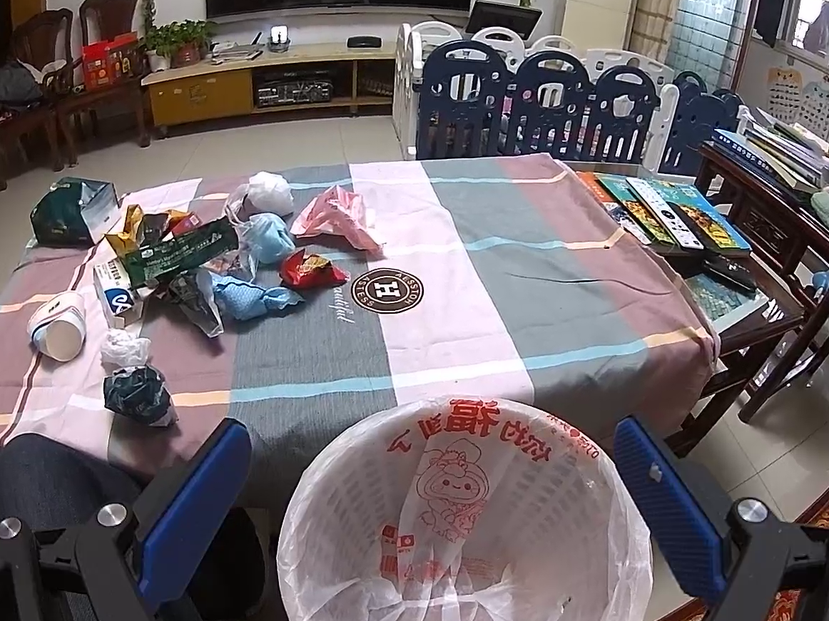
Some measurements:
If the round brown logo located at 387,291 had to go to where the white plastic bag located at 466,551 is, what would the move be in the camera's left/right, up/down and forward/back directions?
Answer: Right: 9.0cm; down: 29.2cm; back: 7.1cm
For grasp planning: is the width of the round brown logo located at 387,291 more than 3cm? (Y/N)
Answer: Y
